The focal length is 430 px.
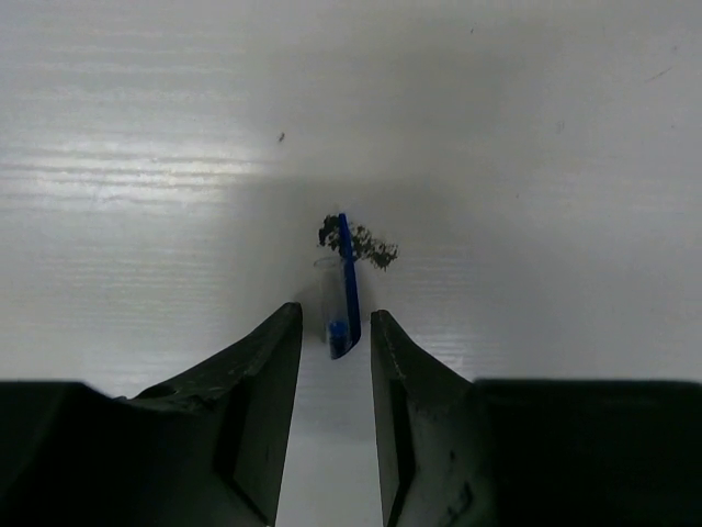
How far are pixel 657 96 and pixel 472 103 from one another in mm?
67

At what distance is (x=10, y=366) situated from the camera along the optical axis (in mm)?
146

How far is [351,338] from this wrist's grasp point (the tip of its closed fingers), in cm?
1.4

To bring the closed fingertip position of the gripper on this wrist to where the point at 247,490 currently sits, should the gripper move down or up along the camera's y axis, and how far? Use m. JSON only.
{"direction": "down", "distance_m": 0.025}

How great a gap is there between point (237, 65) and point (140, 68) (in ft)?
0.092

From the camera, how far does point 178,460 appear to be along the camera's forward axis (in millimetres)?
54

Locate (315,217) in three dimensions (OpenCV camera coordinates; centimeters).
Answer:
(-1.2, -1.7, 14.5)

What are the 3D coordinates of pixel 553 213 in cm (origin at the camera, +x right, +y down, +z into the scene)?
(7.3, -1.9, 15.4)

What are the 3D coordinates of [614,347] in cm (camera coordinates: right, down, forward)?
(10.7, 3.2, 17.3)

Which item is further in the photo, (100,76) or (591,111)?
(591,111)

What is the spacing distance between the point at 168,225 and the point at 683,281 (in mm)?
194

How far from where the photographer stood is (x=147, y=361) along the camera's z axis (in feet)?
0.496

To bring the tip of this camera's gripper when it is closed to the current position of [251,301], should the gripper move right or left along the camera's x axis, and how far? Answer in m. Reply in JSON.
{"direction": "left", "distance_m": 0.028}

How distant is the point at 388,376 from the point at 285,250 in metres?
0.072

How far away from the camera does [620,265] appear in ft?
0.535

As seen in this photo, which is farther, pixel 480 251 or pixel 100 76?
pixel 480 251

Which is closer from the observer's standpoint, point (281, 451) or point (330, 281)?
point (281, 451)

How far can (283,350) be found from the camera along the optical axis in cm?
11.6

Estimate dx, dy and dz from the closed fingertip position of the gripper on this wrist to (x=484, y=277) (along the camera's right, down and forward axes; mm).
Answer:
(55, -13, 8)

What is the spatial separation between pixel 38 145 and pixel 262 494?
120mm

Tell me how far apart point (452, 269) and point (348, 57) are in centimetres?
7.9

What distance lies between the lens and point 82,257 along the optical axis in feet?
0.456

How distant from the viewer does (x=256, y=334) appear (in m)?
0.113

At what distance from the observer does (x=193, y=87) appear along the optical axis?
0.425ft

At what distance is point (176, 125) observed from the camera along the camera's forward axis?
13.2 centimetres
